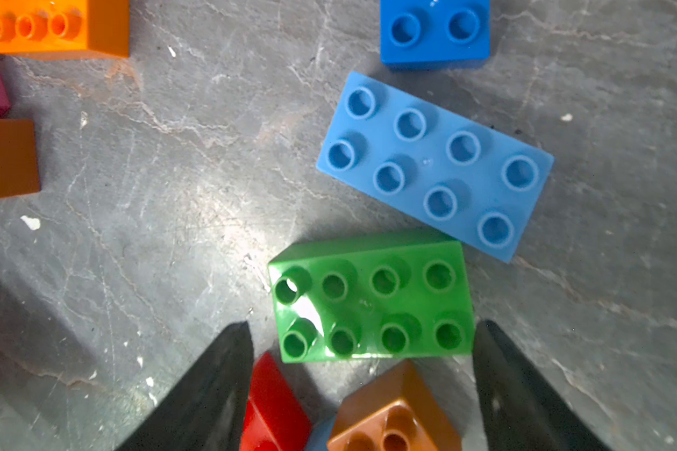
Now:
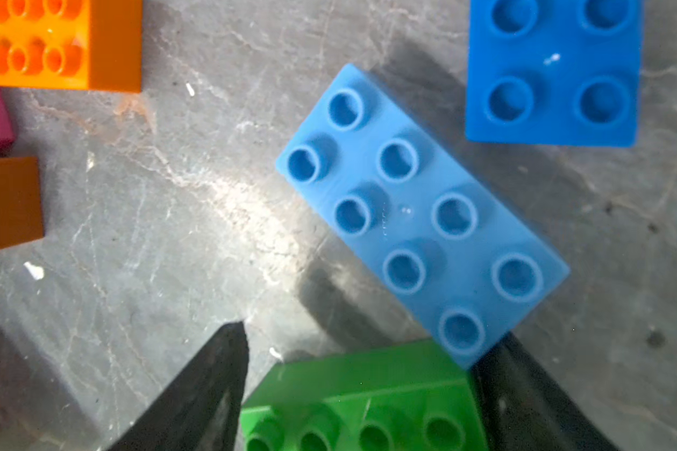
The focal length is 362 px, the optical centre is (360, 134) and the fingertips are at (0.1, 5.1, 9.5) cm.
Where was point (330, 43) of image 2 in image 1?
[286, 8]
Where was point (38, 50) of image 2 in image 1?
[43, 18]
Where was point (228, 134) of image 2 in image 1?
[205, 86]
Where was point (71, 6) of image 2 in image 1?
out of view
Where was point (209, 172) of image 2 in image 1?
[190, 119]
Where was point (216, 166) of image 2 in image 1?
[195, 113]
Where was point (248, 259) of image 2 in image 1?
[224, 187]
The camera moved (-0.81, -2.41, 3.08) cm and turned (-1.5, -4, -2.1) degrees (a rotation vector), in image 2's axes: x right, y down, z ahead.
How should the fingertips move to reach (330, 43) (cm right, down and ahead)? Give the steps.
Match in image 1: (286, 8)
Lens distortion: small, but non-square pixels can throw off triangulation
Depth by eye ≈ 10.7 cm
Right of the camera ≈ -0.9 cm
Down from the camera ≈ -2.5 cm
From the fingertips = (right, down, depth) - fingertips = (-0.9, -2.5, 10.7) - (0.1, 5.1, 9.5) = (-1.0, -7.6, 1.2) cm
Would the fingertips close on that exact spot? no
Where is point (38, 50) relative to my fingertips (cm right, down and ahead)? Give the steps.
Match in image 1: (43, 18)
Lens distortion: small
Without the rotation = (43, 18) rotated by (1.5, 4, 2.1) degrees = (87, 4)
Shift in x = 87 - 38 = 49 px
Pixels from centre = 87 - 360 = -273 px
Depth = (focal length · move right - pixels from centre · move ahead) / shift = (362 · (-0.81) - (-273) · 3.08) / 49 = (-293.22 - (-840.84)) / 49 = 547.62 / 49 = 11.2 cm
Right of the camera ≈ -10.0 cm
Down from the camera ≈ -2.4 cm
From the fingertips = (right, down, depth) - fingertips = (-10.0, -2.4, 11.2) - (0.1, 5.1, 9.5) = (-10.1, -7.5, 1.7) cm
Would the fingertips close on that exact spot? no
